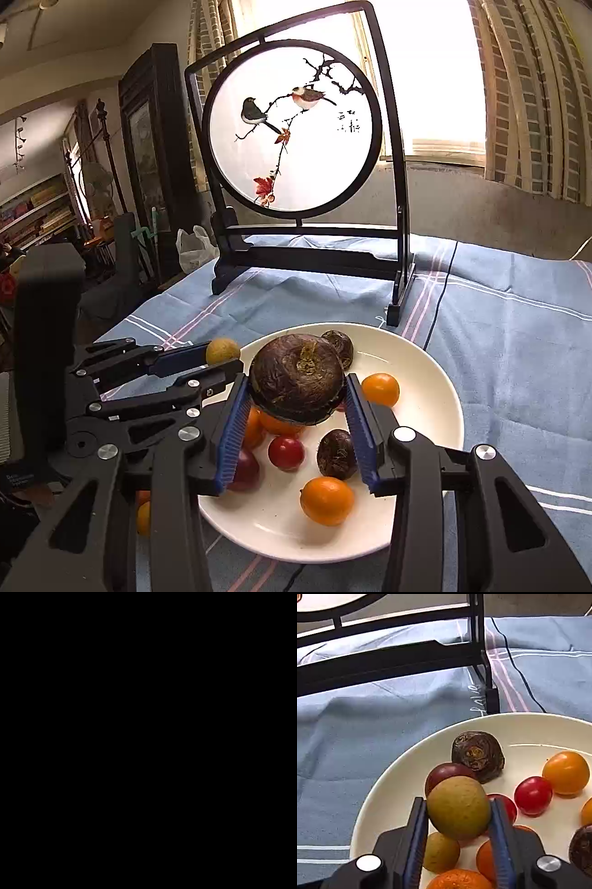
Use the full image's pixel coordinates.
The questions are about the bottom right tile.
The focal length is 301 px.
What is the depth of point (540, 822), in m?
0.224
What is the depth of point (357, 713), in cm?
36.4
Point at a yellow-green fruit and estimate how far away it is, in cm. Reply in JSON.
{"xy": [458, 808], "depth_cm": 10.8}
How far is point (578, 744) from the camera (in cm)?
26.8
